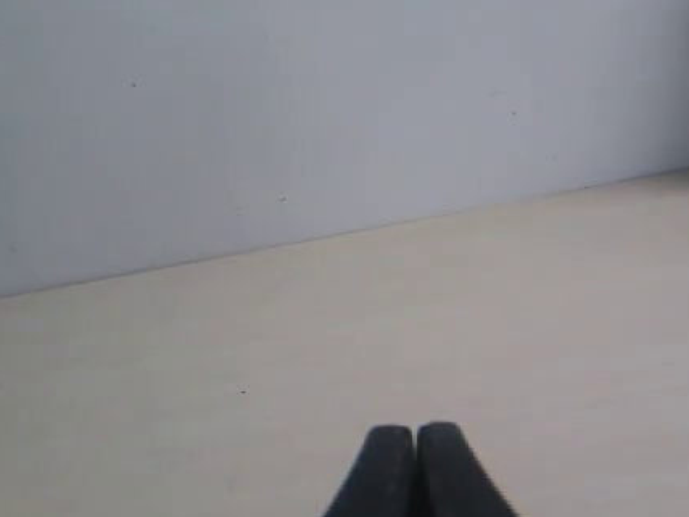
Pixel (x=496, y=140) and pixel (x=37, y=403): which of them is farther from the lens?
pixel (x=496, y=140)
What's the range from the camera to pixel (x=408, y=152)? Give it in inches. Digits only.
25.5
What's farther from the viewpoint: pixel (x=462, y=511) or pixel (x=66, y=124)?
pixel (x=66, y=124)
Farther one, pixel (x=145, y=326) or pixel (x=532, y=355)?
pixel (x=145, y=326)
